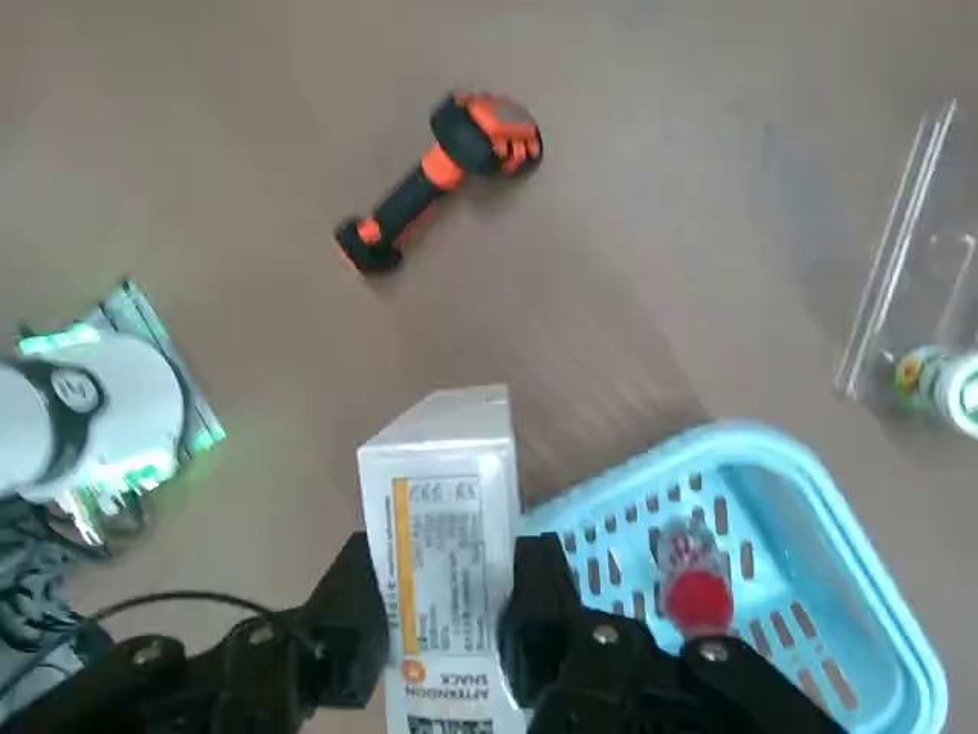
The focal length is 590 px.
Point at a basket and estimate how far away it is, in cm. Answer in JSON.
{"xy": [810, 490], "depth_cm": 34.8}
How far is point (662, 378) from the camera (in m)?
0.53
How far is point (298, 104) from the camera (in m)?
0.57
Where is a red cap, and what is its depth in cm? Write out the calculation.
Position in the image: (699, 578)
Endpoints: (665, 606), (732, 599)
Size in pixels = √((732 - 665)² + (606 - 599)²) = 67 px
Physical size ≈ 4.6 cm
Depth = focal length × physical size / size in pixels = 590 × 4.6 / 67 = 40.5 cm
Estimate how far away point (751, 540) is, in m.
0.53
